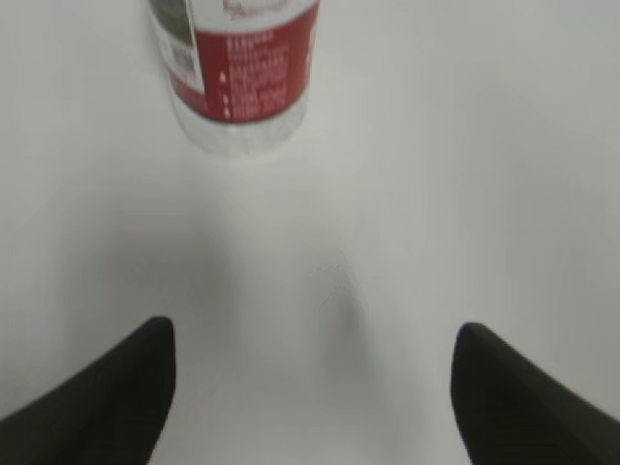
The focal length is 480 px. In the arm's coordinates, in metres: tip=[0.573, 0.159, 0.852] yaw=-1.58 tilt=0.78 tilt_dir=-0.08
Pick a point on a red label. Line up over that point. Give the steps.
Red label: at (255, 72)
Spot straight below the gripper: (301, 371)
Gap right in the image ≈ -0.023 m
Gap up in the image ≈ 0.100 m
Image right, in the arm's axes = (cos(yaw), sin(yaw)) = (cos(-1.58), sin(-1.58)) = (-0.009, -1.000)
Image up, in the arm's axes = (-sin(yaw), cos(yaw)) = (1.000, -0.009)
Move = gap right × image right + gap up × image up = -0.023 × (-0.009, -1.000) + 0.100 × (1.000, -0.009) = (0.100, 0.022) m
Target = tip + move = (0.573, 0.159) + (0.100, 0.022) = (0.673, 0.181) m
Length of the move = √(0.100² + 0.022²) = 0.102 m
Already lined up (within 0.02 m)? 0.102 ≥ 0.02, so no
